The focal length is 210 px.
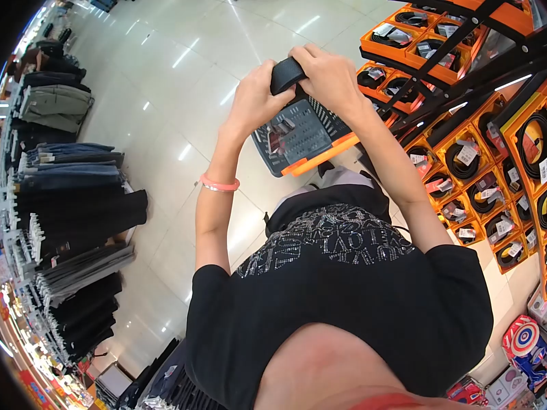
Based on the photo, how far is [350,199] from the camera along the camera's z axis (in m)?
0.426

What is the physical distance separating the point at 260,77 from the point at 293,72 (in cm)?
4.6

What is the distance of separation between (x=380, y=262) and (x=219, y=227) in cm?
27.5

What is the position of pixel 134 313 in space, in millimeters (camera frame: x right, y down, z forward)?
(-1680, 1257, 1836)

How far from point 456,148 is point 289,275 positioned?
0.569m

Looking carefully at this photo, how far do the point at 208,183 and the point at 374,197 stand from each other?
354 mm

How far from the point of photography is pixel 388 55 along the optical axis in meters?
0.386

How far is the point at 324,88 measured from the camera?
0.243 metres

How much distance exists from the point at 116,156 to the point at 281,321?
188.3cm

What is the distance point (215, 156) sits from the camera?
31.7 cm

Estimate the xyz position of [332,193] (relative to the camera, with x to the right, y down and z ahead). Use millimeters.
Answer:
(130, -27, 453)

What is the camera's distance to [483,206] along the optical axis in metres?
0.402

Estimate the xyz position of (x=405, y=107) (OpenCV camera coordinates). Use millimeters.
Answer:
(430, -329, 543)

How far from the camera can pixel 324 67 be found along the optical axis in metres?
0.221

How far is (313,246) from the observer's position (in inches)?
10.10

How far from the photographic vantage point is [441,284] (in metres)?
0.151

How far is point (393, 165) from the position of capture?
27.6cm

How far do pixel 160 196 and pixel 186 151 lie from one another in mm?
420
